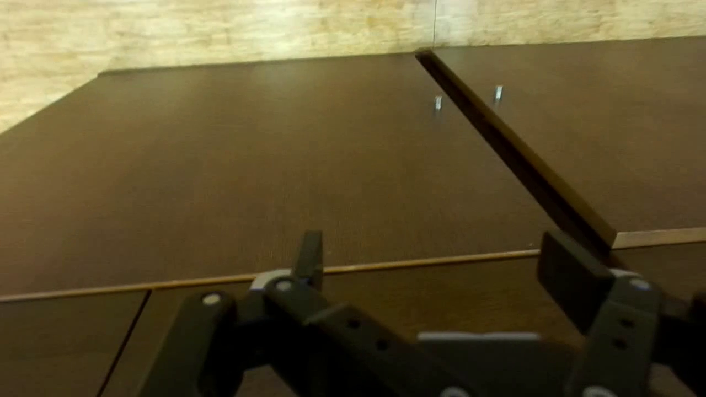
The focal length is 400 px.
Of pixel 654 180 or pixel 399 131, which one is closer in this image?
pixel 654 180

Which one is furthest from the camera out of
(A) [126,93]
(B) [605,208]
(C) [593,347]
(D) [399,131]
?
(A) [126,93]

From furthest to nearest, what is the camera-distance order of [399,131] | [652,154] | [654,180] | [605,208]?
[399,131]
[652,154]
[654,180]
[605,208]

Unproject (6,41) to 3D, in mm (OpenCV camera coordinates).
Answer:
(-760, -348, 882)

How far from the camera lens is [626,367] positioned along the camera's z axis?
0.255 feet

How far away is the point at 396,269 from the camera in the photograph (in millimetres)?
324

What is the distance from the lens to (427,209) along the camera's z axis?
393 mm

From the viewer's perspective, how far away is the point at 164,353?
0.295 feet

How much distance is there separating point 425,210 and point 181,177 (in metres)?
0.285

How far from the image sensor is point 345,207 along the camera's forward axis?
40.2 cm

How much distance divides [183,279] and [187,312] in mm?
242

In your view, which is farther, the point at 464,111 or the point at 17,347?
the point at 464,111

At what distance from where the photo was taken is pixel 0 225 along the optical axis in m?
0.405

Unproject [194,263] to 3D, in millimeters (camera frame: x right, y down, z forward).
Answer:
(-136, 52, 340)

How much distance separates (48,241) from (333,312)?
399 mm

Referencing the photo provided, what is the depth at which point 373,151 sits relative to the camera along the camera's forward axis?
0.508 meters

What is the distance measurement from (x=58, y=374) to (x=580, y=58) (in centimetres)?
94.7

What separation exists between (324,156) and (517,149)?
0.775 ft

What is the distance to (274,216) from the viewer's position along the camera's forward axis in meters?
0.394

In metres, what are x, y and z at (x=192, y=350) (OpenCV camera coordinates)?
(-0.036, 0.033, 0.090)

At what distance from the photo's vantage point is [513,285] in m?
0.304

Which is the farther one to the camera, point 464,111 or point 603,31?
point 603,31

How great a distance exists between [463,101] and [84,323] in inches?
22.91
